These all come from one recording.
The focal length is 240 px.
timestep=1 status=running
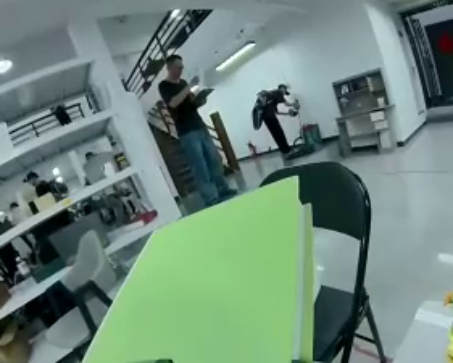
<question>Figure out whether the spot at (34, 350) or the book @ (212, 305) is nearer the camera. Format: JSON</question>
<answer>{"answer": "book @ (212, 305)"}</answer>
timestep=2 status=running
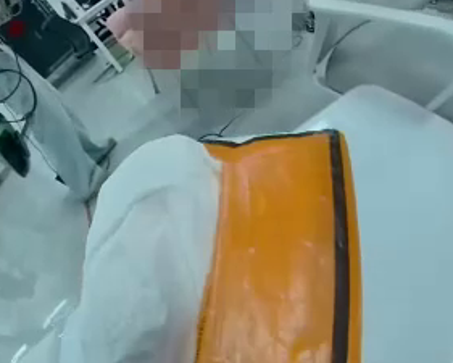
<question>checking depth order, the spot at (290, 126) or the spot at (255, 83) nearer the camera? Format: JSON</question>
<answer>{"answer": "spot at (290, 126)"}</answer>
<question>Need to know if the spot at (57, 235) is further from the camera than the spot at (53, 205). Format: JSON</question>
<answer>{"answer": false}</answer>
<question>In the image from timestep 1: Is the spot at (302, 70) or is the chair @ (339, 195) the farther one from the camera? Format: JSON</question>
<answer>{"answer": "spot at (302, 70)"}</answer>
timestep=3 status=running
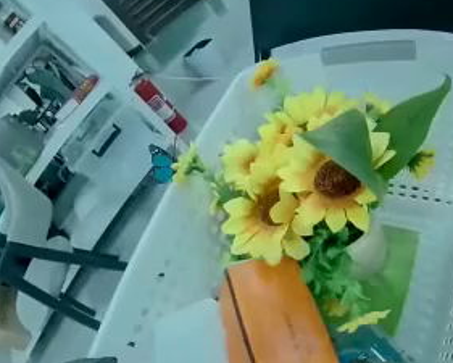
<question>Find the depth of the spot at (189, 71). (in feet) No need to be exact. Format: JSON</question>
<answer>{"answer_ft": 6}</answer>
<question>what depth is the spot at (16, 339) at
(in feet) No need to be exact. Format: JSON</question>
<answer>{"answer_ft": 3}</answer>
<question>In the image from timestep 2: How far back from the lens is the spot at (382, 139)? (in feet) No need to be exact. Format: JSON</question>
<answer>{"answer_ft": 1}</answer>
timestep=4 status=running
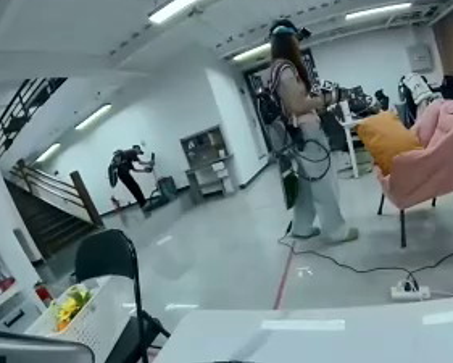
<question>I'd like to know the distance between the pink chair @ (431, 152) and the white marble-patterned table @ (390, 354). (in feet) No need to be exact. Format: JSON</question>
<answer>{"answer_ft": 4}</answer>
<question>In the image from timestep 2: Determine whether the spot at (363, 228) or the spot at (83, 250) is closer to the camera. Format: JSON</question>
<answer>{"answer": "spot at (363, 228)"}</answer>
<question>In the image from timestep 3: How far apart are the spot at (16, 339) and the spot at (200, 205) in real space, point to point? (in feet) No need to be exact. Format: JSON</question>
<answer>{"answer_ft": 5}</answer>
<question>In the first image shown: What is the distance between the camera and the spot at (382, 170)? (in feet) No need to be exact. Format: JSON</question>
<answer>{"answer_ft": 9}</answer>
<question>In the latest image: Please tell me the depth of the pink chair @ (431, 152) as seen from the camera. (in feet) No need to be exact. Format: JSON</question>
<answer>{"answer_ft": 4}</answer>
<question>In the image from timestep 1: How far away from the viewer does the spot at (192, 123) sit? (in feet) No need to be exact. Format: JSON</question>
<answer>{"answer_ft": 9}</answer>
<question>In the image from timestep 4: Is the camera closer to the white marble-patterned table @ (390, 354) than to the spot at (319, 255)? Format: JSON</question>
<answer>{"answer": true}</answer>
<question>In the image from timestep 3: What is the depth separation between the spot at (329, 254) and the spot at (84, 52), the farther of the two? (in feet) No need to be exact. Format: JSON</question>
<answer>{"answer_ft": 4}</answer>
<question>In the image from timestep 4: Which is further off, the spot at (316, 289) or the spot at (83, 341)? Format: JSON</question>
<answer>{"answer": "spot at (316, 289)"}</answer>
